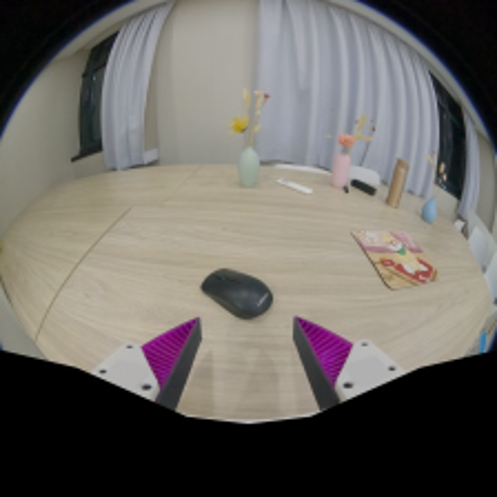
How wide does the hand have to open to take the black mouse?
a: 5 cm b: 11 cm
a: 5 cm
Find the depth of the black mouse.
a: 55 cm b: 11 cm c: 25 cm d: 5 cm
c: 25 cm
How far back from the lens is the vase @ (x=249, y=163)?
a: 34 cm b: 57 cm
b: 57 cm
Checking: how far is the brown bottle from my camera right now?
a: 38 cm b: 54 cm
b: 54 cm
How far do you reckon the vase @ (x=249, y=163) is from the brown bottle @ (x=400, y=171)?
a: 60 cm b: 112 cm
a: 60 cm
